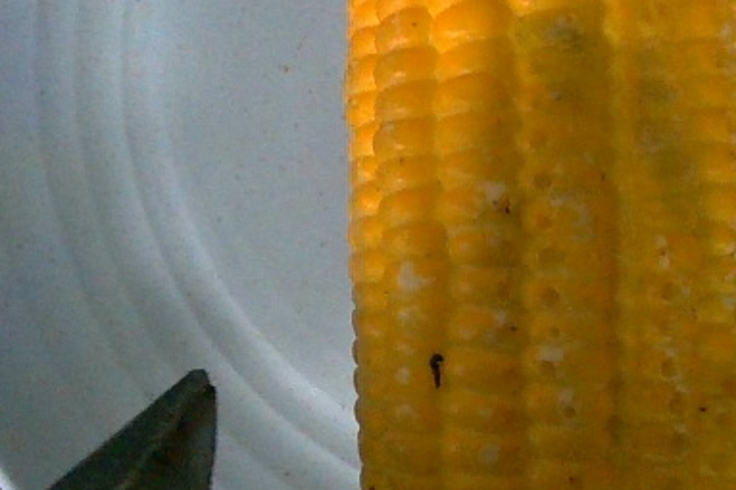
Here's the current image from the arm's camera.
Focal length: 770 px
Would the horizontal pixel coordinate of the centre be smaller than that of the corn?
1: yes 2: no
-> 1
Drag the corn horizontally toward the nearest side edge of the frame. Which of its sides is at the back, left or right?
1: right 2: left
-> 2
